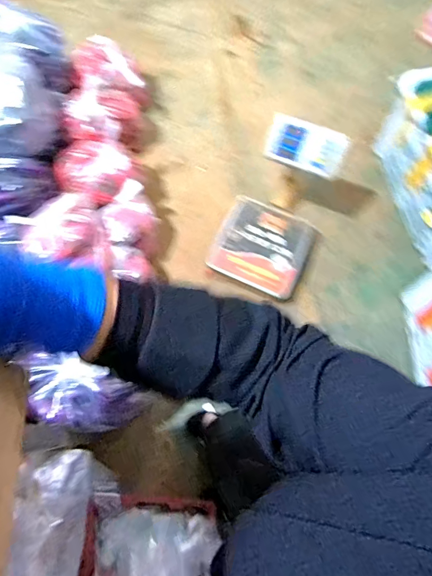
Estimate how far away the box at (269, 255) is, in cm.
133.8
